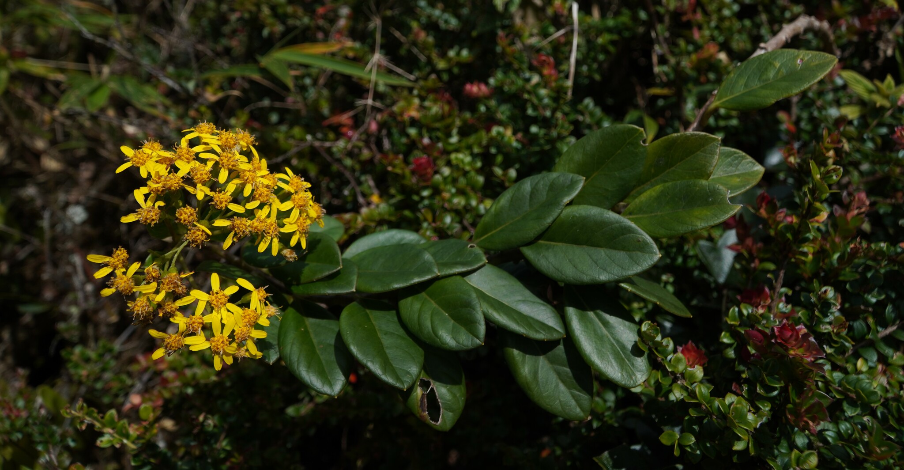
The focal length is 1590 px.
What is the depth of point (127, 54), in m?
0.91
